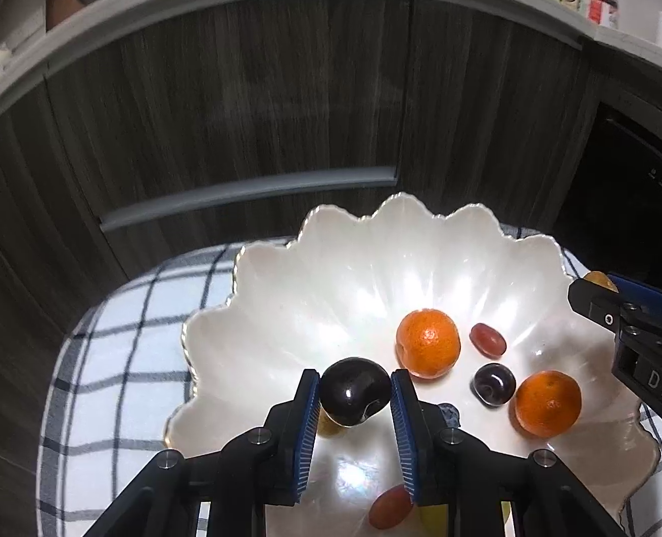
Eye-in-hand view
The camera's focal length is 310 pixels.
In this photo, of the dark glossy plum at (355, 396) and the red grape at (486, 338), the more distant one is the red grape.
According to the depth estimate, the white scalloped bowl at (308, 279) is 21.7 centimeters from the camera.
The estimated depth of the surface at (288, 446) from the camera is 7.0 centimeters.
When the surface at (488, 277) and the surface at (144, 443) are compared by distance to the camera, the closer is the surface at (144, 443).
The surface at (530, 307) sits 20.3 centimeters from the camera.
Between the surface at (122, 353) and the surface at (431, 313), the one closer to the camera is the surface at (431, 313).
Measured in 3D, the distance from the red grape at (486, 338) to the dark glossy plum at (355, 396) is 13.5 centimeters.
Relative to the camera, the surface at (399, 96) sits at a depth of 42.8 centimeters.
